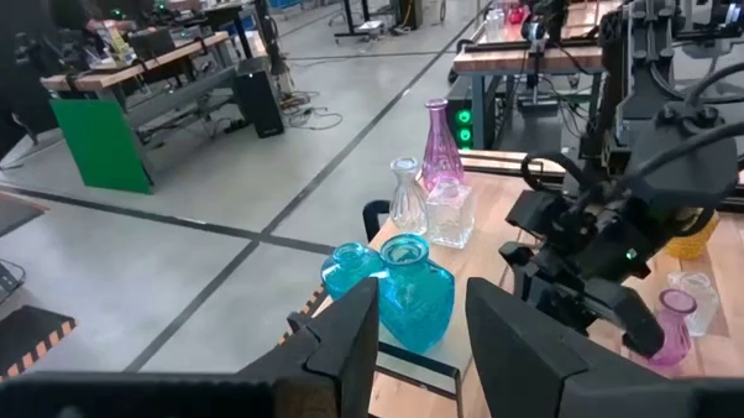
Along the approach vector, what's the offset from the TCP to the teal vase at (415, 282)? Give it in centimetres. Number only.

23.8

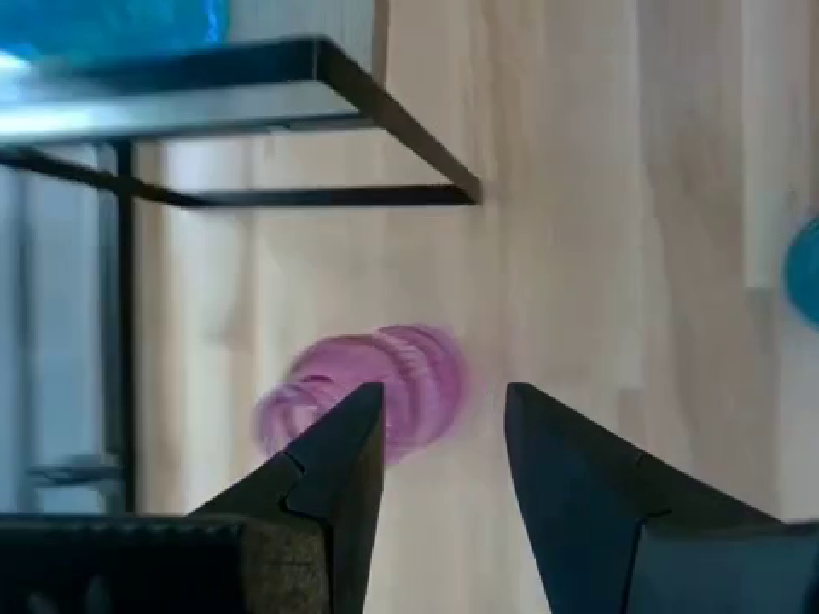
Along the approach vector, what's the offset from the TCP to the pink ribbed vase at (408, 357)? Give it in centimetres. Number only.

12.1

